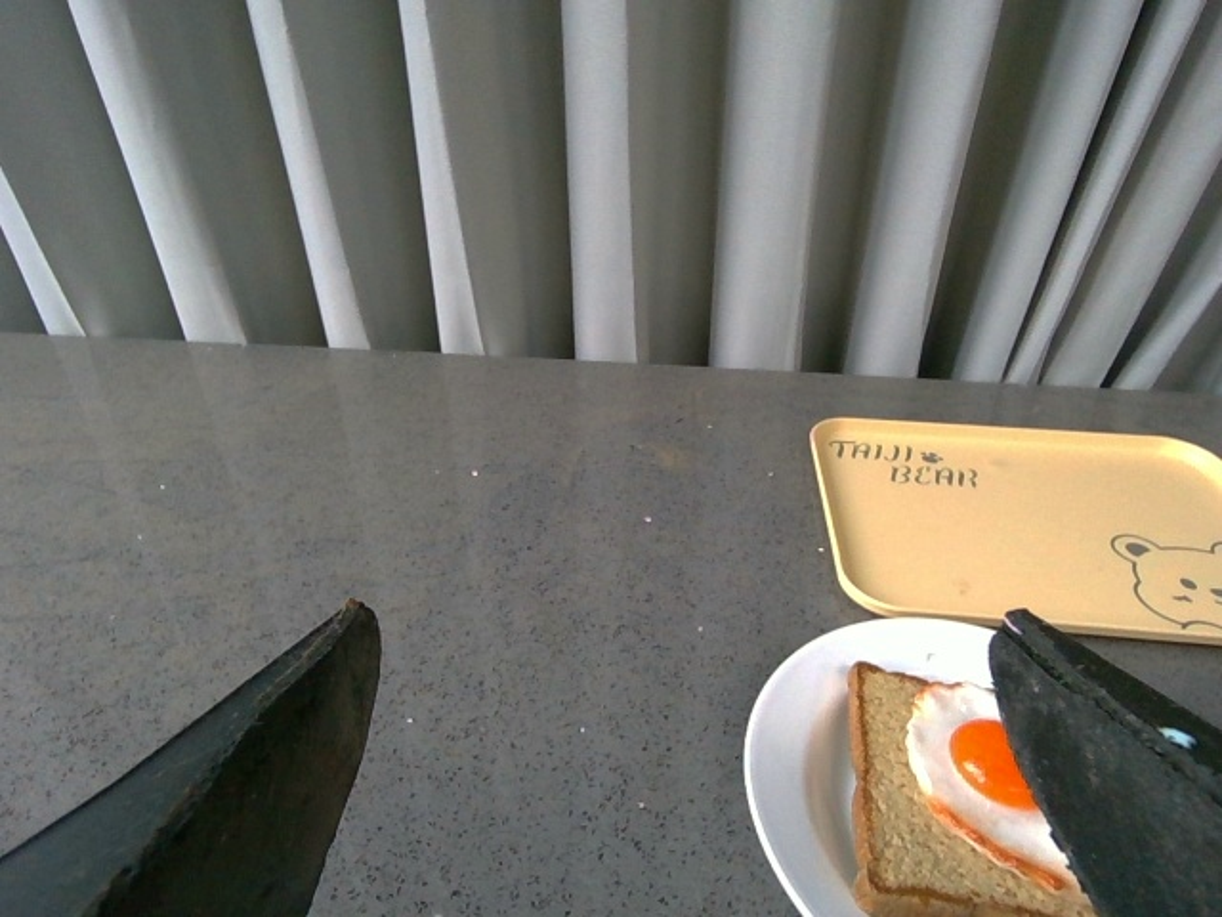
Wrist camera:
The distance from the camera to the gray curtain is 23.6in.
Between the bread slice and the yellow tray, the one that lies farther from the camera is the yellow tray.
